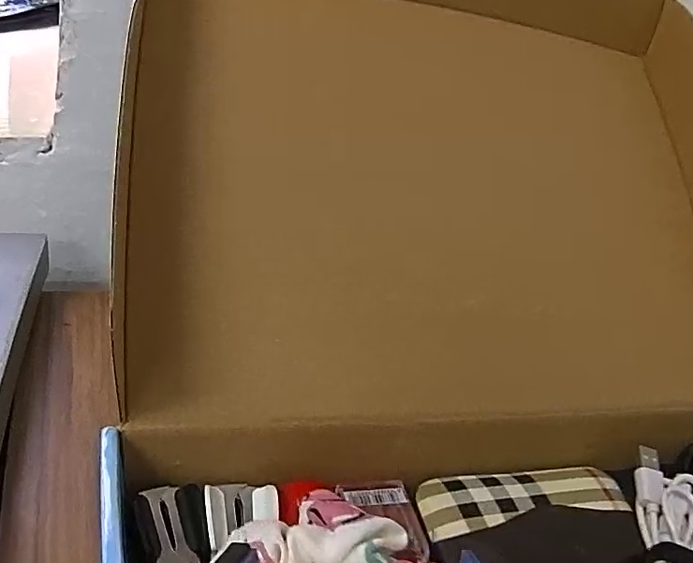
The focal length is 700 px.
1. What depth does the camera see pixel [599, 354] at? Answer in a sentence.
It's 311 millimeters away.
2. Next, the distance between pixel [291, 362] and pixel [599, 354]. Tell me briefly.
roughly 146 millimeters
3. is the camera less than 300 millimeters away from pixel [688, 245]
Answer yes or no.
no
4. Would pixel [267, 57] be farther from the viewpoint than pixel [315, 404]? Answer yes or no.
yes
5. Is pixel [291, 362] farther from the camera than pixel [477, 166]? Answer yes or no.
no
6. From the camera, how far is pixel [271, 416]? Tell me briefly.
Estimated at 256 millimeters.
